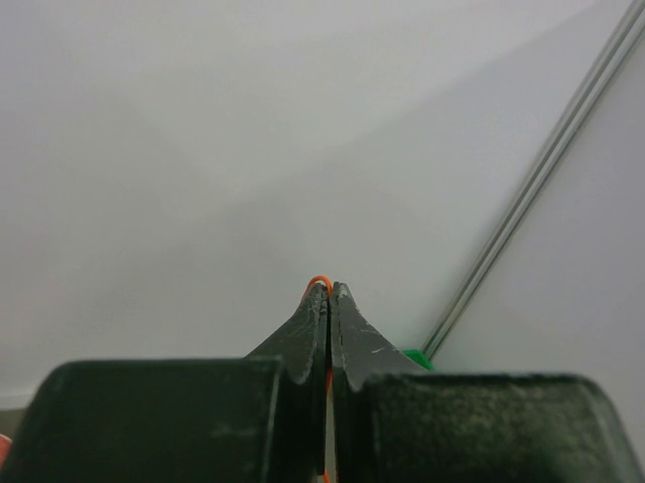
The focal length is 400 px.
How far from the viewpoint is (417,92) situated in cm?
59.4

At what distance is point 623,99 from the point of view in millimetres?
669

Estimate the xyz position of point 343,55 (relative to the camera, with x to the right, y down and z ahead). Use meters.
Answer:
(0.021, -0.249, 0.523)

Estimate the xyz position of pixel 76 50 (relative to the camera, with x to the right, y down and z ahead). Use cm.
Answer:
(-26.9, -20.5, 41.6)

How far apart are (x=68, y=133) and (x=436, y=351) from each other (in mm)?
901

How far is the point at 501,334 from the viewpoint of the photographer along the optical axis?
847 mm

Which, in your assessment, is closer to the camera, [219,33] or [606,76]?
[219,33]

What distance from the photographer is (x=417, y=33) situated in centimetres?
54.2

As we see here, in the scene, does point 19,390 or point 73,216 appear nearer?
point 73,216

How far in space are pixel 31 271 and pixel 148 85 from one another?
30.8 centimetres

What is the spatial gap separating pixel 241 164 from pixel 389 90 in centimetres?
24.2

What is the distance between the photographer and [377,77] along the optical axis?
558mm

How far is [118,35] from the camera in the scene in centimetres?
42.2

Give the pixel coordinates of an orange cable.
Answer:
[320,279]

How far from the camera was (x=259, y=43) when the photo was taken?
1.565ft

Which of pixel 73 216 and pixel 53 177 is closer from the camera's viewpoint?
pixel 53 177

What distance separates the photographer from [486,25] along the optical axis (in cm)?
57.1

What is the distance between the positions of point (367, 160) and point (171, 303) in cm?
39.9
